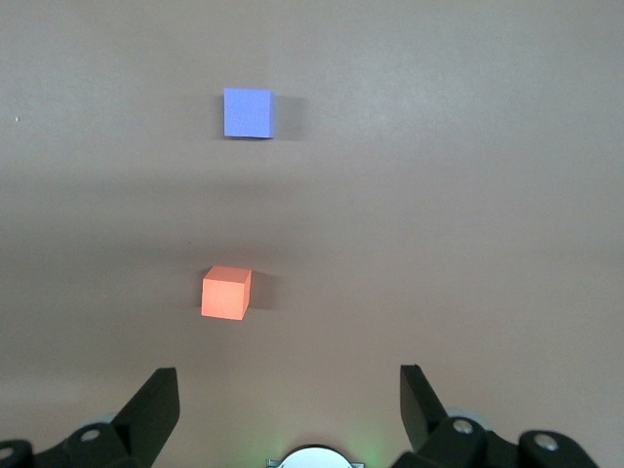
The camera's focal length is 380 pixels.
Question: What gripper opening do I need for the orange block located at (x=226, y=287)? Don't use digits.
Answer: Seven centimetres

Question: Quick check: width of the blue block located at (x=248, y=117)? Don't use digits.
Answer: Six centimetres

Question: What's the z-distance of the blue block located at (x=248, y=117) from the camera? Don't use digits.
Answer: Forty-nine centimetres

